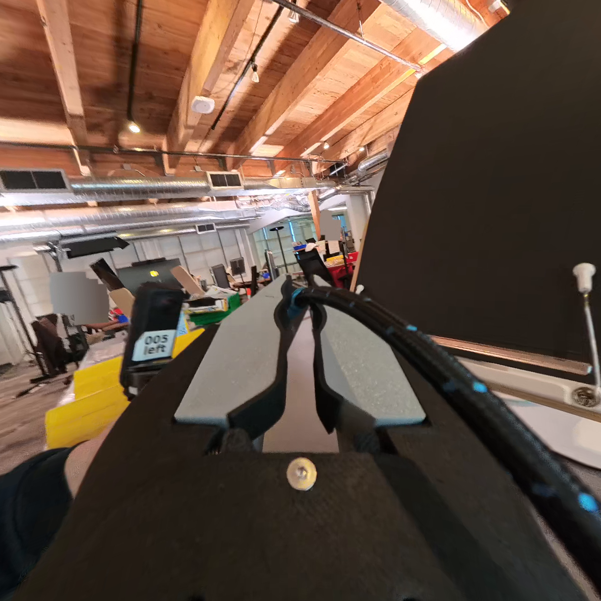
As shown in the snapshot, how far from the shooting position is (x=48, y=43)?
2357 millimetres

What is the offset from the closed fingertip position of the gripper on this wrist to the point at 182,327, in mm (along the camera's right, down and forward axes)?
(-453, 118, 813)

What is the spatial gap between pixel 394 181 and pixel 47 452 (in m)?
0.538

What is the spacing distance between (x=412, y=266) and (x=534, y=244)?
0.375ft

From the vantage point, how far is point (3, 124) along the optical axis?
3138 millimetres

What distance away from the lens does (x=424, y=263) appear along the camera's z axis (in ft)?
0.971

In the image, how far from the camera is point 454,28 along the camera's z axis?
91.49 inches

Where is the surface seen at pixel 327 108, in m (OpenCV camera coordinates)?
(0.491, -3.449, 4.521)

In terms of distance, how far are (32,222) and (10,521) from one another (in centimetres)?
688.2

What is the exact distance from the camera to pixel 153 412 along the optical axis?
6.5 cm

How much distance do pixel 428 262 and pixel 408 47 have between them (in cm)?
464.3

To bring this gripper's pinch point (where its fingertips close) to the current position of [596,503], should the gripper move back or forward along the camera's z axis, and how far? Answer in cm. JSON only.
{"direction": "back", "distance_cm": 11.4}

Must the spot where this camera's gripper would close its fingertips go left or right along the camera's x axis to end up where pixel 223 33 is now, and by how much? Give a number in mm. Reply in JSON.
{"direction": "left", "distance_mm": 699}

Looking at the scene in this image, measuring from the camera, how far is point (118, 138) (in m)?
3.955

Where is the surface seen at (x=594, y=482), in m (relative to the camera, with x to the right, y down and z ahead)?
(0.222, 0.137, 0.190)

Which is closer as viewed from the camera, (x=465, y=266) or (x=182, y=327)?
(x=465, y=266)

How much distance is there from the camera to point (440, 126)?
0.350 meters

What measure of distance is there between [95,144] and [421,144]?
17.629 ft

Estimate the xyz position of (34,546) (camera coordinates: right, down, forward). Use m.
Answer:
(-0.227, 0.210, 0.215)

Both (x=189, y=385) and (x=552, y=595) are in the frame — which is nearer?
(x=552, y=595)

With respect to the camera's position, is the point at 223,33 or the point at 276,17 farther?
the point at 276,17

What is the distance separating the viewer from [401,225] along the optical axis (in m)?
0.344

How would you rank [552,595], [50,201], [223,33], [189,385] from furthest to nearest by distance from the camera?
[50,201]
[223,33]
[189,385]
[552,595]

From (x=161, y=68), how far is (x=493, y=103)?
405.2cm

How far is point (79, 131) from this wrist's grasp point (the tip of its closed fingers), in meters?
4.428

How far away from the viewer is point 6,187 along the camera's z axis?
3106mm

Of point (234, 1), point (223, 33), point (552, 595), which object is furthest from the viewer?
point (223, 33)
